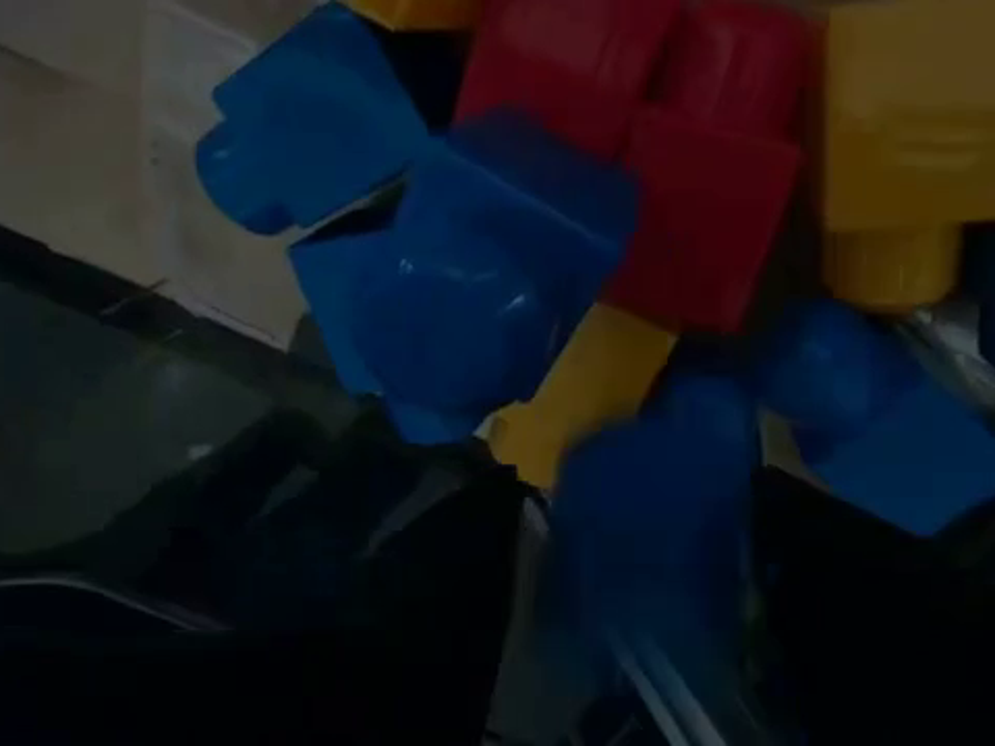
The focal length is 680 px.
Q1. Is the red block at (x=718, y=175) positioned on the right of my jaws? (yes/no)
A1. Yes.

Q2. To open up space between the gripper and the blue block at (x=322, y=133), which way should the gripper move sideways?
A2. Right.

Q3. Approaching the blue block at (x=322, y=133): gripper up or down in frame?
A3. Up.

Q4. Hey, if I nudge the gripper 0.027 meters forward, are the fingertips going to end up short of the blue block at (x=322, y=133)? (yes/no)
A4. Yes.

